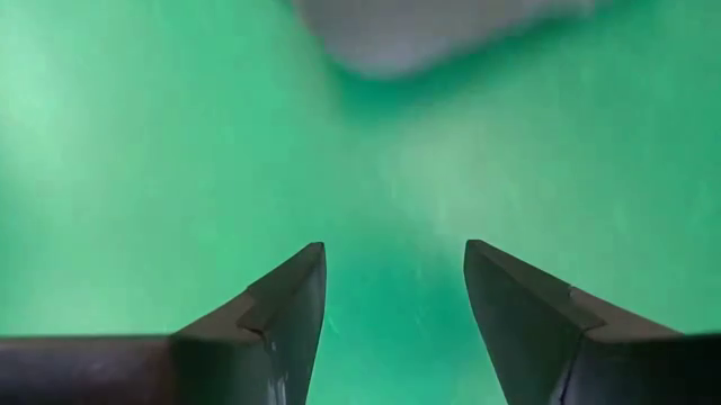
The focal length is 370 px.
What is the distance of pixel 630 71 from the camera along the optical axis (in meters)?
0.15

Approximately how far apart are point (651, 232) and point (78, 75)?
0.25 m

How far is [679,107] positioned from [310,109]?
0.15 metres

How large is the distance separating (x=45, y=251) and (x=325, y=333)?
121mm

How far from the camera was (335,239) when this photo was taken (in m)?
0.14

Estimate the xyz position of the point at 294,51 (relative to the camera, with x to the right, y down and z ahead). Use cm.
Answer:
(-2.9, -6.6, 15.7)

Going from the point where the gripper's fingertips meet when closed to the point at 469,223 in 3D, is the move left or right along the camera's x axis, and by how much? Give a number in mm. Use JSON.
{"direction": "right", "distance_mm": 31}

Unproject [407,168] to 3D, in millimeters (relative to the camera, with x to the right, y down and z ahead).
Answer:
(18, -14, 145)

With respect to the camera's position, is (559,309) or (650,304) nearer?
(559,309)

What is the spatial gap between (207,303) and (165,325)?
0.02m

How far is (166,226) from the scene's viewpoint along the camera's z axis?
0.15 metres

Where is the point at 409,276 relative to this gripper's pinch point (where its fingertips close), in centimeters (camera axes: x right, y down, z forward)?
(0.8, 0.9, 3.0)

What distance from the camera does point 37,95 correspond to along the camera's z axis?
163 millimetres

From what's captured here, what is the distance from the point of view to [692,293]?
0.13m

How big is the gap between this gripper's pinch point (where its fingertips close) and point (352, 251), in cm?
3.6

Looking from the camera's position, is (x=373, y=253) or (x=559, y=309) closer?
(x=559, y=309)

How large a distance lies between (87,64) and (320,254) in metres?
0.15

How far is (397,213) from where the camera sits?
0.466 feet

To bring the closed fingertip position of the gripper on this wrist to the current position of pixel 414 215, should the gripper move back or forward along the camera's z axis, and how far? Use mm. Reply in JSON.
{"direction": "forward", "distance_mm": 32}

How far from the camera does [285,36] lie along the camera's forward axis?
158 mm

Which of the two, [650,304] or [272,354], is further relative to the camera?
[650,304]

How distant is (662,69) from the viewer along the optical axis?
145 mm

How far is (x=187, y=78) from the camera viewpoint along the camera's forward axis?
159 millimetres

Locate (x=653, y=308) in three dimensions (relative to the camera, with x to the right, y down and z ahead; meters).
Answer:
(0.106, 0.038, 0.131)

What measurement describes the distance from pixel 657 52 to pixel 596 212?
7.2 cm
